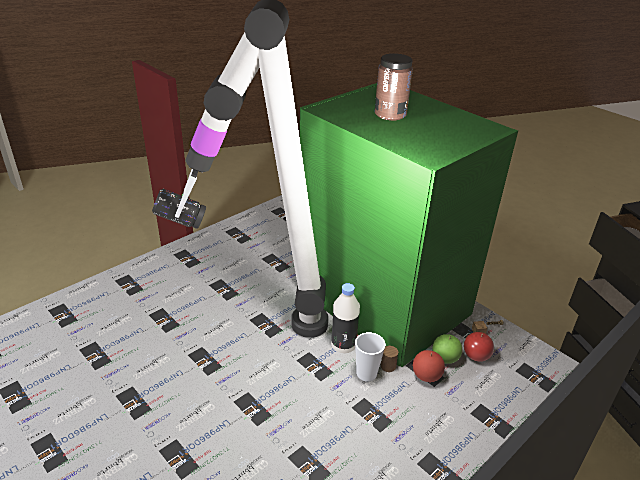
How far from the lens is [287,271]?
1.75m

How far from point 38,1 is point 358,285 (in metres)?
3.22

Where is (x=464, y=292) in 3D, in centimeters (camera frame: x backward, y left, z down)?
(-150.5, -38.0, 13.8)

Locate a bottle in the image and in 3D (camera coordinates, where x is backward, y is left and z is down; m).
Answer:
(345,320), at (-1.412, -0.063, 0.199)

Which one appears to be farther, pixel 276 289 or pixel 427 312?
pixel 276 289

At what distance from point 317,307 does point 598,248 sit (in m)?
1.43

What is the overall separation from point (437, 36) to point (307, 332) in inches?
145.66

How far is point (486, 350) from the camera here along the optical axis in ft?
4.69

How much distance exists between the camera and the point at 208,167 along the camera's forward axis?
1.29m

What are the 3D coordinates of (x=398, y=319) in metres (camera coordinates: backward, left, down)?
(-1.378, -0.189, 0.191)

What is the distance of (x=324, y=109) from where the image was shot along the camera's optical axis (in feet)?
4.45

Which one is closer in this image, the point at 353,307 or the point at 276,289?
the point at 353,307

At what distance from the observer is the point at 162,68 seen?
4014 millimetres

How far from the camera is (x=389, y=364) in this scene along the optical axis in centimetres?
141.5

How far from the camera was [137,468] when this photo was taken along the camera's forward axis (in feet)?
3.92

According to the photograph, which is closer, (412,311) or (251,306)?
(412,311)

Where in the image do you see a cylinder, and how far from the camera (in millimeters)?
(389, 359), 1405 millimeters

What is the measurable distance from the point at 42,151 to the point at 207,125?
10.995 feet

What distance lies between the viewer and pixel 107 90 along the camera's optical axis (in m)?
3.98
